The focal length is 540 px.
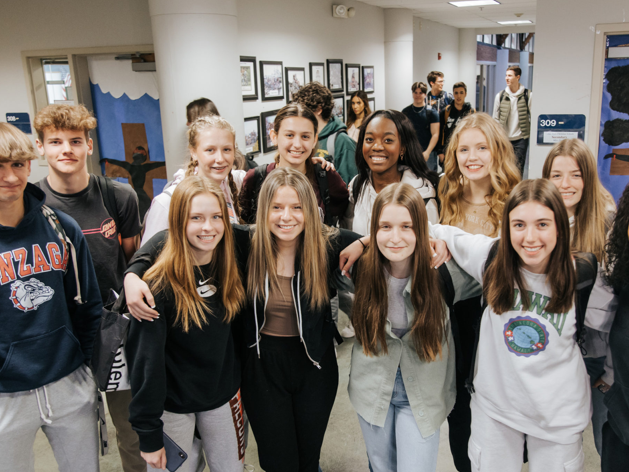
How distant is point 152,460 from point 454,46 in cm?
1304

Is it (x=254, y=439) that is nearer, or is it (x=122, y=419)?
(x=122, y=419)

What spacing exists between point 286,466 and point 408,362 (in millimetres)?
630

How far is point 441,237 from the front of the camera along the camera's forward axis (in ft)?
6.59

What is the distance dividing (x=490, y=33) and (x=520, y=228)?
14.1m

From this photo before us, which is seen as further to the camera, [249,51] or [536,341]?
[249,51]

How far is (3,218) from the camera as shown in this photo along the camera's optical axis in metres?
1.91

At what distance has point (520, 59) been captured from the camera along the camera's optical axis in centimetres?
1865

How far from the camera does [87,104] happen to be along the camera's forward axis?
18.8 feet

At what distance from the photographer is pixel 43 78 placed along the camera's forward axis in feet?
18.9

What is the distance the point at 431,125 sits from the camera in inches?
258

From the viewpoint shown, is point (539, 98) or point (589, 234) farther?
point (539, 98)

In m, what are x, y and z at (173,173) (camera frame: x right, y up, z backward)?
(-1.20, 0.53, -4.74)

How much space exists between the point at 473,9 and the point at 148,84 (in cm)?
630

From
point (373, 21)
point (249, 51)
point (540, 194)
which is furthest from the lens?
point (373, 21)

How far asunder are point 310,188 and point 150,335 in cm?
74

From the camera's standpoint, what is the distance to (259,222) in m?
1.93

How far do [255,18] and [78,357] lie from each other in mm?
4382

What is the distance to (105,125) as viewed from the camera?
569cm

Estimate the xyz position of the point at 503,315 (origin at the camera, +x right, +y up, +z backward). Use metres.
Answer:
(0.61, -0.26, -1.70)

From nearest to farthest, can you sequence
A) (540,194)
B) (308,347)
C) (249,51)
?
(540,194)
(308,347)
(249,51)

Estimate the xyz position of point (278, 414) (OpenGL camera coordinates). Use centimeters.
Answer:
(-13, -66, -200)

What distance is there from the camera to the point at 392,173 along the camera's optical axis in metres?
2.55
